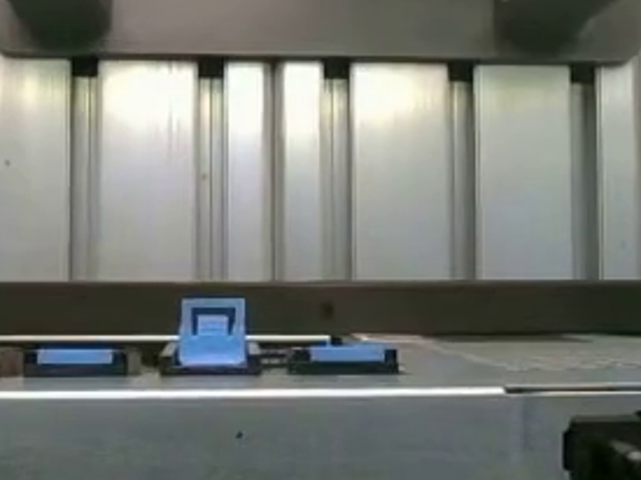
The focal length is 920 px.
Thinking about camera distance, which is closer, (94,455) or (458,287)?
(94,455)

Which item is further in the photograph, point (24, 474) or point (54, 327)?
point (54, 327)

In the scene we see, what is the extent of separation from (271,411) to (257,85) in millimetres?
189

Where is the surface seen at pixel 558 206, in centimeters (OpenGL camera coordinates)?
(7.5, 1.1, -29.7)

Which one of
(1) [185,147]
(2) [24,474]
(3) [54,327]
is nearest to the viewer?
(2) [24,474]

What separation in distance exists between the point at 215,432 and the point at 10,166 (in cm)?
19.1

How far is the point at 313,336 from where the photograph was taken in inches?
10.60

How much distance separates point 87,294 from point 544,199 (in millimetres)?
145

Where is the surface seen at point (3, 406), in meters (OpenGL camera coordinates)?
(-0.040, -0.021, -0.113)

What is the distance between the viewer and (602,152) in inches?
11.79

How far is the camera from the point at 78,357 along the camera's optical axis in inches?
5.34

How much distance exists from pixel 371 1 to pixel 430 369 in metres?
0.169

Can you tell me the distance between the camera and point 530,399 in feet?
0.394

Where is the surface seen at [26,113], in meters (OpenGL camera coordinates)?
(-0.092, 0.040, -0.283)

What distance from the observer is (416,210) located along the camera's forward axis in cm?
29.2

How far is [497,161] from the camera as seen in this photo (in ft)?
0.971

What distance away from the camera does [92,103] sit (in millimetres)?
287

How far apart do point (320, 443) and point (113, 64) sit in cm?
19.9

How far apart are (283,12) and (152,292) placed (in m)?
0.096

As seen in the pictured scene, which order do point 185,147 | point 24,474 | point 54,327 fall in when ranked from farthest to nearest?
point 185,147
point 54,327
point 24,474

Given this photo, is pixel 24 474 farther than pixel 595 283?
No

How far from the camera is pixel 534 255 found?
0.294 m

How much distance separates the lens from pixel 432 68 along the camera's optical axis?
0.971 ft
